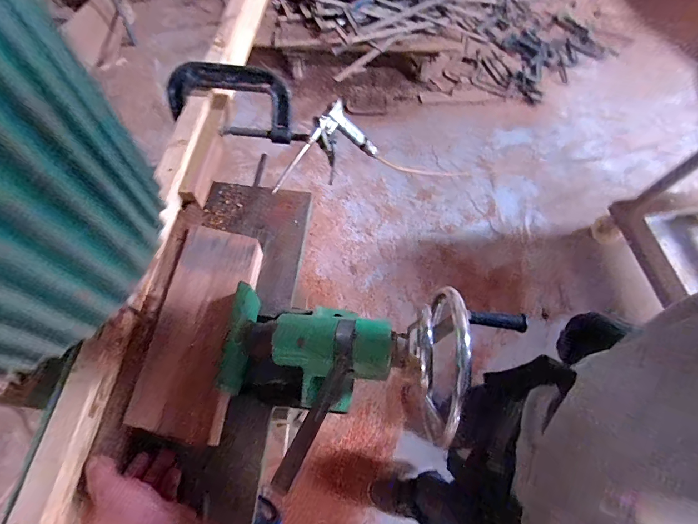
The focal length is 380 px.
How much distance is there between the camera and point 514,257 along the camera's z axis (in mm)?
1604

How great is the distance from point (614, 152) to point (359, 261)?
1.334m

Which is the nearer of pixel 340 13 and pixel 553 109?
pixel 340 13

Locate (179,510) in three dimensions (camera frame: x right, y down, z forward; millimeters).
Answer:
(-162, 237, 359)

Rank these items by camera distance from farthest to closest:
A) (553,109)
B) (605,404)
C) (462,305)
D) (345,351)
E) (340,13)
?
(553,109), (340,13), (462,305), (345,351), (605,404)

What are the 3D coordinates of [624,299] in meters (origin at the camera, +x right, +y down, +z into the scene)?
(1.132, 0.154, 1.543)

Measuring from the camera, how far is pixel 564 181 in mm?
1779

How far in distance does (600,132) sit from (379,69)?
1.125m

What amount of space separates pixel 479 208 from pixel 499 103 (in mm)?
659

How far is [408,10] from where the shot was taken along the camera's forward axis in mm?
1762

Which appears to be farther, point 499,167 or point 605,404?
point 499,167

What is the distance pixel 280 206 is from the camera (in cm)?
59.5

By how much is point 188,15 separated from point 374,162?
1.384m

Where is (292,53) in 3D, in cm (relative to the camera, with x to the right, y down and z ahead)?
(-26.5, -97.1, 174.9)

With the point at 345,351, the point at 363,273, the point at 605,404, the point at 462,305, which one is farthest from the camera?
the point at 363,273

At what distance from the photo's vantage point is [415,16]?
176.4 centimetres

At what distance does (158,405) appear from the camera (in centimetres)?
42.5

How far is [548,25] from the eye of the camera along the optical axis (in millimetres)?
2168

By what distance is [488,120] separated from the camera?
1.847 meters

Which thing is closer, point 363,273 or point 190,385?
point 190,385

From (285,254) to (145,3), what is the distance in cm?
207.0

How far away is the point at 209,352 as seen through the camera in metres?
0.467

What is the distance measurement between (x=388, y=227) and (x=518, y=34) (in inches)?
58.31
